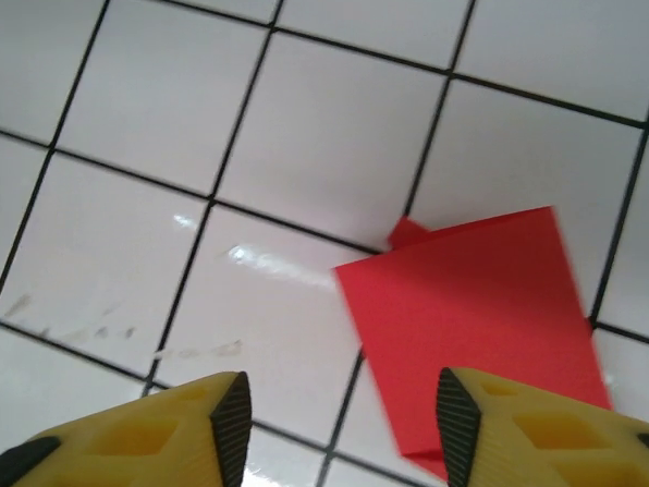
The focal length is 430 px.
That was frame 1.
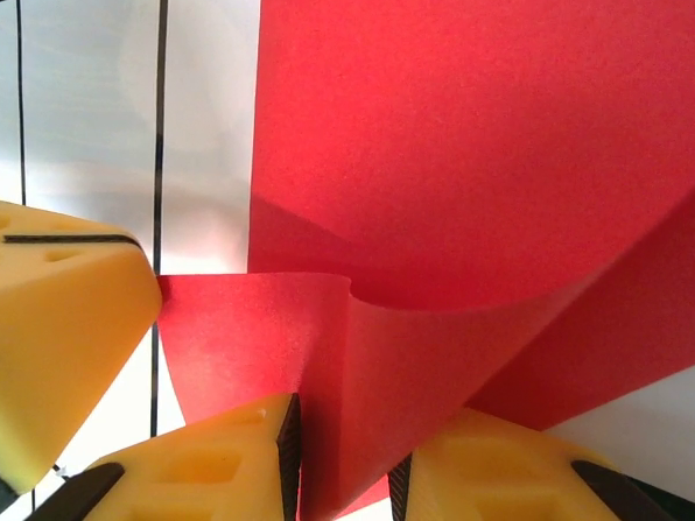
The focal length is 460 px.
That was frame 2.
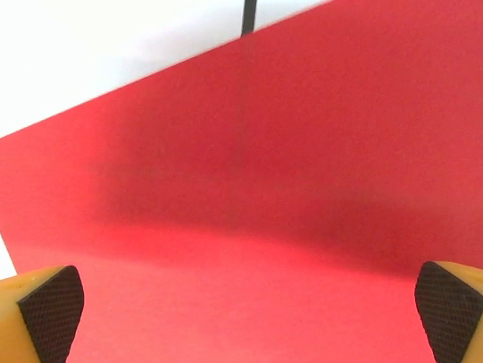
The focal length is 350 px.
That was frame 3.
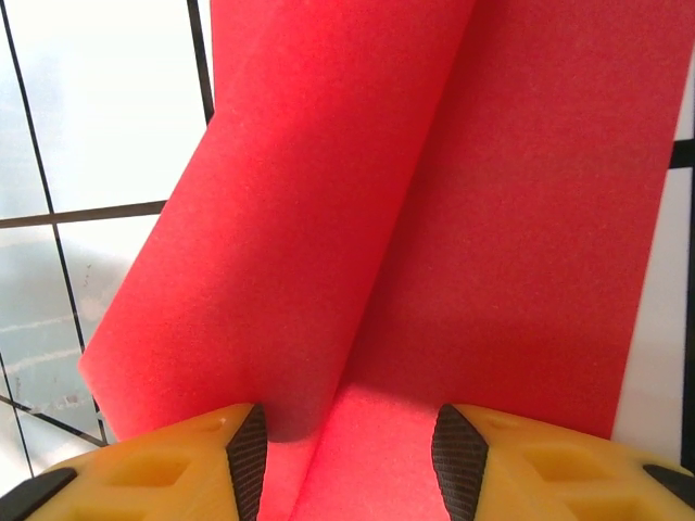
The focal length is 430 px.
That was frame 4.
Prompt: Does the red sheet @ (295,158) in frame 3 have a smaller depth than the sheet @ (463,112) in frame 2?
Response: No

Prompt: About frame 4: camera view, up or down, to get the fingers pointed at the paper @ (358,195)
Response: Up

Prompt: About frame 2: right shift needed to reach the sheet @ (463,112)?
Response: Yes

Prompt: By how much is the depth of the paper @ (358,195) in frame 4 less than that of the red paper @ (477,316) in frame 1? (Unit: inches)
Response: 4.1 inches

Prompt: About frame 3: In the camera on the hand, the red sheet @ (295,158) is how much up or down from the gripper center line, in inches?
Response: 0.8 inches up

